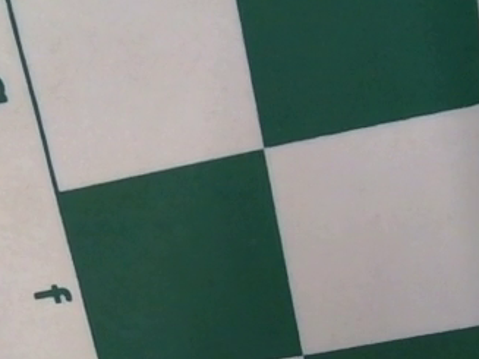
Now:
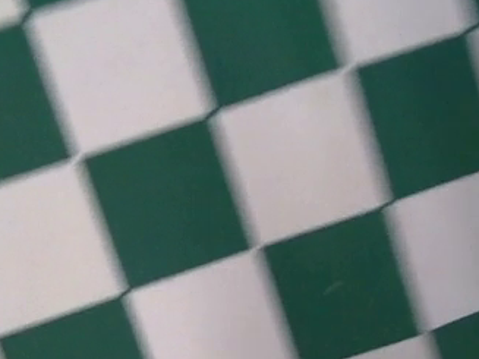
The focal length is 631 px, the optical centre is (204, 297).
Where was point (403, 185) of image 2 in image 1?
out of view
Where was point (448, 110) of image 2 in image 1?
out of view
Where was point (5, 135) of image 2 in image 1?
[380, 49]
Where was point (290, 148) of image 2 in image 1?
out of view
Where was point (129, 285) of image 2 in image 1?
out of view
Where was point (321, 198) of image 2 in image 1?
out of view
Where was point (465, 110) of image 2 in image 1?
out of view
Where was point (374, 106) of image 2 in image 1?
out of view
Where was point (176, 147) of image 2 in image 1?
out of view
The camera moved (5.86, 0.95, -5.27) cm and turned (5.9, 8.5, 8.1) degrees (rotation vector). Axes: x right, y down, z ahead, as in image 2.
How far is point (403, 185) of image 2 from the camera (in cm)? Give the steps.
Match in image 1: out of view, so can't triangulate
Depth: about 17.0 cm
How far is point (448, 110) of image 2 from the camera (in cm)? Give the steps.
Match in image 1: out of view, so can't triangulate
Depth: about 16.8 cm
